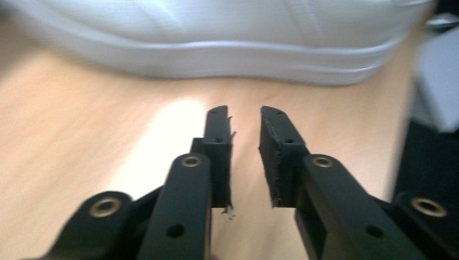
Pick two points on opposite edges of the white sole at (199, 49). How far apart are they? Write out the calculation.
Actual size ≈ 26.6 cm
Opposite edges: (32, 32), (377, 68)
Size in pixels = √((377 − 32)² + (68 − 32)²) = 347 px
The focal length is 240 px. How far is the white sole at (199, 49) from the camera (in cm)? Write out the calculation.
Depth = focal length × actual size ÷ size in pixels = 240 × 26.6 ÷ 347 = 18.4 cm
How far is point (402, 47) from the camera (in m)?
0.216
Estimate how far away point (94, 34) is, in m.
0.152
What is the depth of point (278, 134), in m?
0.088
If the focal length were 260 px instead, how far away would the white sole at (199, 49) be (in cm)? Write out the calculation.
Depth = focal length × actual size ÷ size in pixels = 260 × 26.6 ÷ 347 = 19.9 cm
